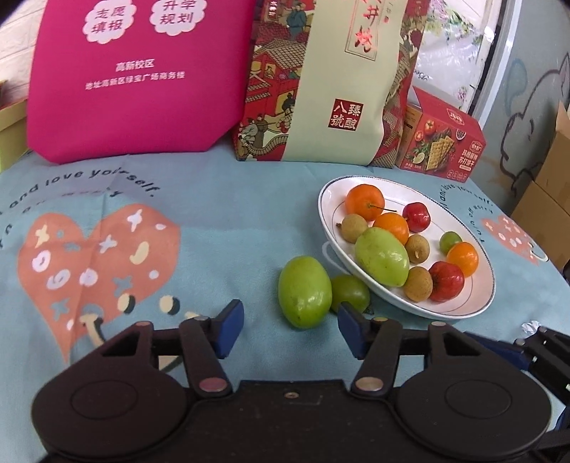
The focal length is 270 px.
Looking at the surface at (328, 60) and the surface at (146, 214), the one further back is the surface at (328, 60).
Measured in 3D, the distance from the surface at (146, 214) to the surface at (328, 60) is 25 cm.
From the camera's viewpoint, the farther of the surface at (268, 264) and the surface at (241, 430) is the surface at (268, 264).
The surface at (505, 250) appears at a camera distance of 32 cm.
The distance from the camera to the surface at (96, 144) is 24 cm.
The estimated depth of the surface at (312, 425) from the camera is 5 cm.
